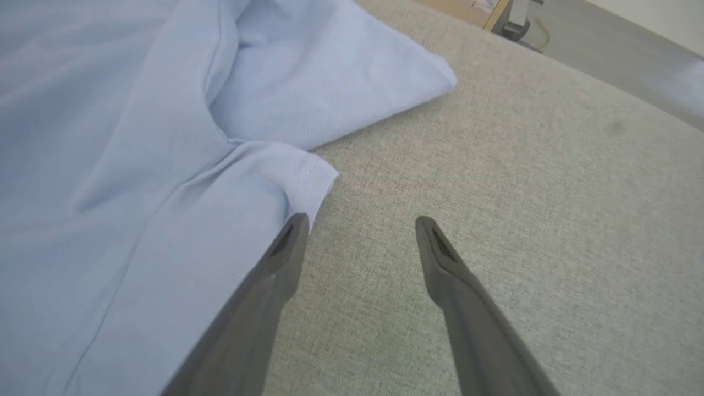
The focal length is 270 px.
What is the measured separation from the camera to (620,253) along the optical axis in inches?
6.15

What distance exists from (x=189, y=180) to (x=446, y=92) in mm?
160

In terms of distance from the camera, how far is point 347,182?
14.7cm

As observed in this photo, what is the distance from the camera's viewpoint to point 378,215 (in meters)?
0.144

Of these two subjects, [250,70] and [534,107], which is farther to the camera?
[534,107]

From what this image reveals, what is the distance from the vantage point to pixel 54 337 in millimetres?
114

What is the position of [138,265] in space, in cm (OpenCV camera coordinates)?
(-10.0, 3.3, 12.3)

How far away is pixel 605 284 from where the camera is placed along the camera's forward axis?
0.149 m

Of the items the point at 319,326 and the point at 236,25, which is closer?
the point at 319,326

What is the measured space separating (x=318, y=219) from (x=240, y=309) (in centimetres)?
7.8

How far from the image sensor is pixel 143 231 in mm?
127

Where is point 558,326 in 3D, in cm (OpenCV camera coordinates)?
(10.8, 6.9, 13.9)

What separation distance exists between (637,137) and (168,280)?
30.9cm

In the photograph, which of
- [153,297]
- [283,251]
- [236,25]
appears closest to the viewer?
[283,251]

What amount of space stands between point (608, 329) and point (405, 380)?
0.119 metres

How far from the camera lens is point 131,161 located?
0.123m

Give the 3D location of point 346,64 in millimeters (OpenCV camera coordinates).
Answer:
(-3, -74, 152)

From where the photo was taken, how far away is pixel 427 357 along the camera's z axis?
127 mm

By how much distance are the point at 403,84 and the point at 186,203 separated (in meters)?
0.132

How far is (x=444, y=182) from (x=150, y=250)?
0.154 m

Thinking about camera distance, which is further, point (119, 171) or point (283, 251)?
point (119, 171)

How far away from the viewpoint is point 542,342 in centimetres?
13.6

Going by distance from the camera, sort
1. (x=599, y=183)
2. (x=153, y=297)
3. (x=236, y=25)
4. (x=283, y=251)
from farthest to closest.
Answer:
(x=599, y=183)
(x=236, y=25)
(x=153, y=297)
(x=283, y=251)
